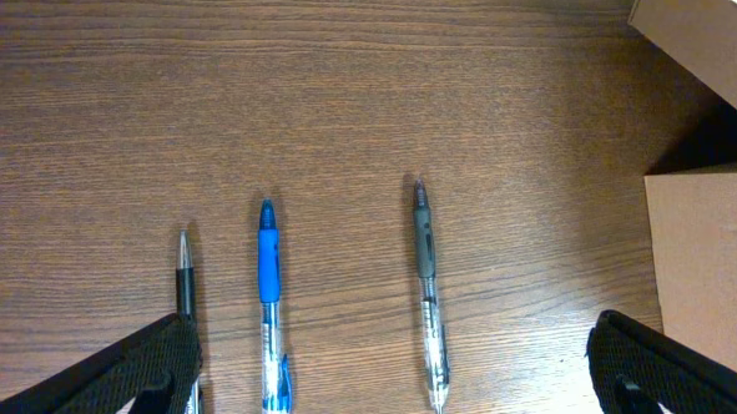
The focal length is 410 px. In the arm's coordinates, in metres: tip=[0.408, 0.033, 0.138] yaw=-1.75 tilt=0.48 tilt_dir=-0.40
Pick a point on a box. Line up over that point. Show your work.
Box: pixel (730, 40)
Spot straight below the gripper: (370, 249)
Gap right in the image ~ 0.173 m
Gap up in the image ~ 0.111 m
Image right, in the arm's axes = (cos(yaw), sin(yaw)) = (cos(-1.75), sin(-1.75)) = (-0.178, -0.984)
Image up, in the arm's axes = (-sin(yaw), cos(yaw)) = (0.984, -0.178)
Move = gap right * image right + gap up * image up = 0.173 * (-0.178, -0.984) + 0.111 * (0.984, -0.178) = (0.078, -0.190) m
Goal = tip + move = (0.408, 0.033) + (0.078, -0.190) = (0.486, -0.157) m
Length of the move = sqrt(0.078**2 + (-0.190)**2) = 0.205 m
Already lined up (within 0.02 m)? 0.205 >= 0.02, so no
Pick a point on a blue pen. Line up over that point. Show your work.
Blue pen: pixel (276, 393)
Spot straight below the gripper: (370, 249)
Gap right in the image ~ -0.052 m
Gap up in the image ~ -0.082 m
Image right, in the arm's axes = (cos(yaw), sin(yaw)) = (cos(-1.75), sin(-1.75)) = (-0.178, -0.984)
Image up, in the arm's axes = (-sin(yaw), cos(yaw)) = (0.984, -0.178)
Move = gap right * image right + gap up * image up = -0.052 * (-0.178, -0.984) + (-0.082) * (0.984, -0.178) = (-0.071, 0.066) m
Goal = tip + move = (0.408, 0.033) + (-0.071, 0.066) = (0.337, 0.099) m
Length of the move = sqrt((-0.071)**2 + 0.066**2) = 0.097 m
Already lined up (within 0.02 m)? 0.097 >= 0.02, so no
